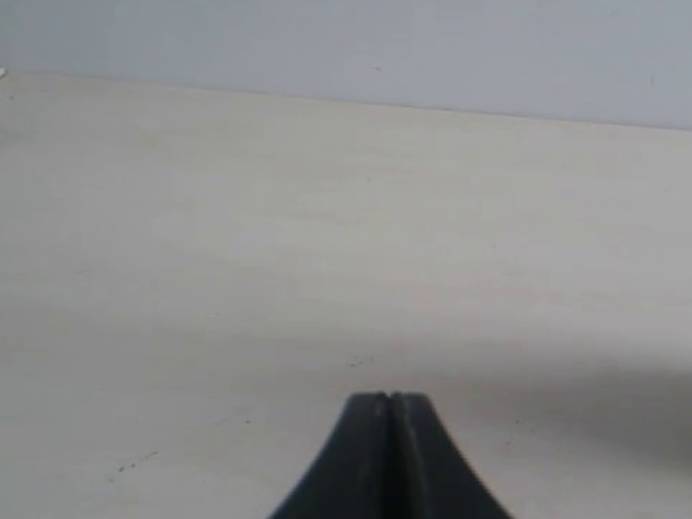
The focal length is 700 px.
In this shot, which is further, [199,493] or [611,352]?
[611,352]

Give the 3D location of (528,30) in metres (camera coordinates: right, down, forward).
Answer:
(0.163, -0.204, 0.622)

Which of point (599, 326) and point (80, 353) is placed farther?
point (599, 326)

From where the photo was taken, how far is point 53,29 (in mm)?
668

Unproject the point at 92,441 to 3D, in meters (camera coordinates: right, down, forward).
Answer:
(-0.117, 0.084, 0.336)

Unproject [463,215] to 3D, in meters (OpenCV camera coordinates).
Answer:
(0.087, -0.033, 0.514)

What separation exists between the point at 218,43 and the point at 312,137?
138mm

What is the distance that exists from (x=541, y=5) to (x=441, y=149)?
153 millimetres

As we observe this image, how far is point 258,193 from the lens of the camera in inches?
20.74

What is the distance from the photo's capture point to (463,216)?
1.681ft

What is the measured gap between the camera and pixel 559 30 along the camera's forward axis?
61.9cm

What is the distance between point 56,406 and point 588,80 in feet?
1.72

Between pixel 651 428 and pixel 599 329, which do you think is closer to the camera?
pixel 651 428

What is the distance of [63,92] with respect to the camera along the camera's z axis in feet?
2.17

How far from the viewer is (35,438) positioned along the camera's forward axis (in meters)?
0.34

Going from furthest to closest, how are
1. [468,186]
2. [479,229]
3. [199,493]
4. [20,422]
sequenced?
[468,186] → [479,229] → [20,422] → [199,493]

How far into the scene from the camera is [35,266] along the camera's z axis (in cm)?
44.3

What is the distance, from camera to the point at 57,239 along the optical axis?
1.537 feet

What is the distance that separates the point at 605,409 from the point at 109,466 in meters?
0.24

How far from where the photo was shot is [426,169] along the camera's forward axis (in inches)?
22.49

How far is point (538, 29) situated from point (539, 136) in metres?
0.09

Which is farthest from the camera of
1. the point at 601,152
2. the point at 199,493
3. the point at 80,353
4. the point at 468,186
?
the point at 601,152

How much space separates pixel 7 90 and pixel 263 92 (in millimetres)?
226
